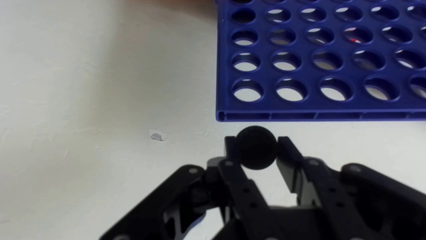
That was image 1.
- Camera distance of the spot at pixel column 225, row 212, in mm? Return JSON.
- {"result_mm": 115}
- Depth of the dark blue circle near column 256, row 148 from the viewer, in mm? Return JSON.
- {"result_mm": 164}
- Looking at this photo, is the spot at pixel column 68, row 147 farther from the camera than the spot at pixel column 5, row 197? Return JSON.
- {"result": true}
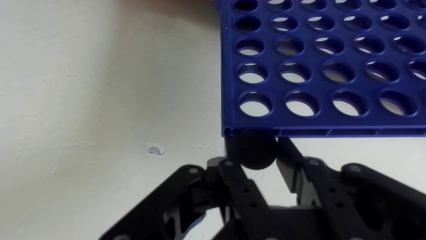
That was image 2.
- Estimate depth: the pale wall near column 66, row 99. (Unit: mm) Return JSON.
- {"result_mm": 238}
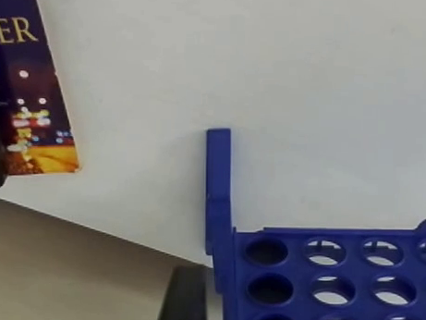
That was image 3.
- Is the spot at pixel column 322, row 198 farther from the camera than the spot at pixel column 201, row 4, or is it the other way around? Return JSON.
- {"result": "spot at pixel column 322, row 198"}
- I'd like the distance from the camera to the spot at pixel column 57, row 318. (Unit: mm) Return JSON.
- {"result_mm": 459}
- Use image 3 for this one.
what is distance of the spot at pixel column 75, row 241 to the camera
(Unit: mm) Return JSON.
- {"result_mm": 521}
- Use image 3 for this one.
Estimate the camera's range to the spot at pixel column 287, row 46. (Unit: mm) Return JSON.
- {"result_mm": 392}
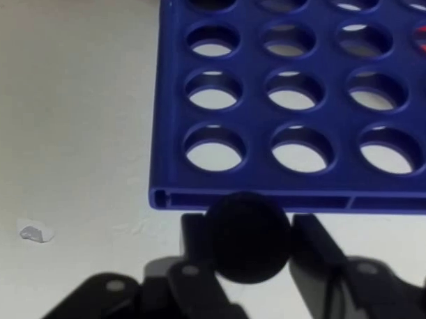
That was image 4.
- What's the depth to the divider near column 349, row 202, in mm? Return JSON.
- {"result_mm": 197}
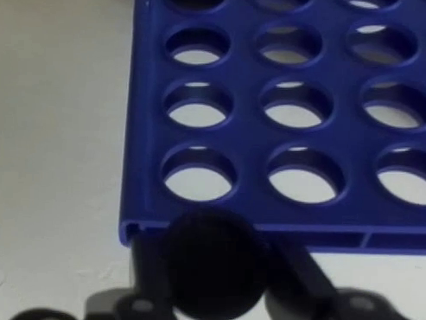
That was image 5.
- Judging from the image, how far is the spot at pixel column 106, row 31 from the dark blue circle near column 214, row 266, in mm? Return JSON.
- {"result_mm": 279}
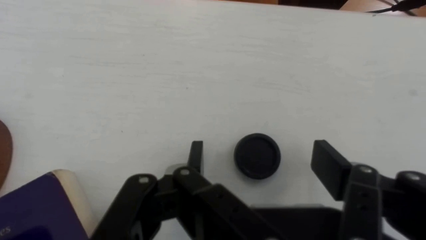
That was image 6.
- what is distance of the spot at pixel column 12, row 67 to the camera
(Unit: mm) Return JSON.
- {"result_mm": 167}
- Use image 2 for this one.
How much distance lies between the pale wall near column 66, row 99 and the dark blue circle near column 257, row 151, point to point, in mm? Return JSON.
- {"result_mm": 193}
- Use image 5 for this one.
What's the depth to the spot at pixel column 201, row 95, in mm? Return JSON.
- {"result_mm": 238}
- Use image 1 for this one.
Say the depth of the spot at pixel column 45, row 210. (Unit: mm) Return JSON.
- {"result_mm": 199}
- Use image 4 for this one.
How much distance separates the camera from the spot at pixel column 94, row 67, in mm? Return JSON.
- {"result_mm": 360}
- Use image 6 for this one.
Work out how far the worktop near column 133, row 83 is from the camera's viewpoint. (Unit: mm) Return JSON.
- {"result_mm": 172}
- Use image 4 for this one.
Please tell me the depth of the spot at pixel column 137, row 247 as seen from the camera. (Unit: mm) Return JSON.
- {"result_mm": 310}
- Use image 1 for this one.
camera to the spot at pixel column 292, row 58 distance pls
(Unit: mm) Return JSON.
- {"result_mm": 215}
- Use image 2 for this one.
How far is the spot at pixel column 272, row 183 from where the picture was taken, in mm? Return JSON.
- {"result_mm": 325}
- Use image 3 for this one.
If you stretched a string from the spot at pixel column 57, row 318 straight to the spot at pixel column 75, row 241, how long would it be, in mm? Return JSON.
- {"result_mm": 76}
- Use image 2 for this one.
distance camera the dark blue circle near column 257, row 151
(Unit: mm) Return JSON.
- {"result_mm": 161}
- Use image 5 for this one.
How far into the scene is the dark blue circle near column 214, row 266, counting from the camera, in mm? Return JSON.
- {"result_mm": 166}
